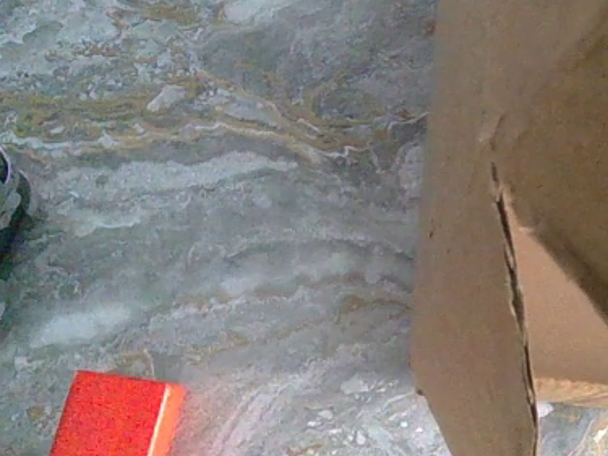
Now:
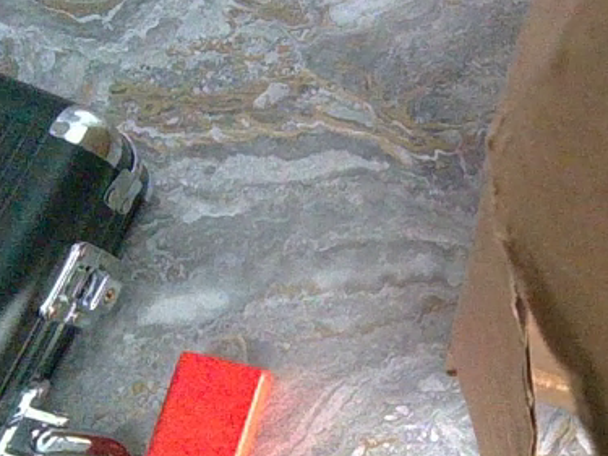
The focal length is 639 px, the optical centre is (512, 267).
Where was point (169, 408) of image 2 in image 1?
[65, 432]
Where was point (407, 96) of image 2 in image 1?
[312, 93]
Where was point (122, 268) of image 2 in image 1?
[8, 288]
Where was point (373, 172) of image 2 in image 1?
[280, 173]
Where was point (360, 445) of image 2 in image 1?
[283, 454]
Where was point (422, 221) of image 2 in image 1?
[335, 219]
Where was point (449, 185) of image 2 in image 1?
[362, 182]
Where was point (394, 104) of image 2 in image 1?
[299, 102]
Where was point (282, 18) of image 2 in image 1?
[173, 18]
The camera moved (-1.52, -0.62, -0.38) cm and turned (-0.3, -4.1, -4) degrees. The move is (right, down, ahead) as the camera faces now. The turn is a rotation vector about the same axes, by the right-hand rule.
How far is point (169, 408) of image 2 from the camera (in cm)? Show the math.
In image 1: (65, 432)
Lens distortion: too large to triangulate
Depth by eye ≈ 21.7 cm
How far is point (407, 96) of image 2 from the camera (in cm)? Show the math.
In image 1: (312, 93)
Lens distortion: small
With the camera's turn undone = (312, 93) rotated by (0.3, 4.1, 4) degrees = (373, 81)
Disparity in x = 373 - 407 = -34 px
Pixels from centre = 373 - 512 = -139 px
Depth = (focal length × move right - pixels from centre × move ahead) / disparity = (639 × (-1.52) - (-139) × (-0.38)) / (-34) = (-971.28 - 52.82) / (-34) = -1024.1 / (-34) = 30.1 cm
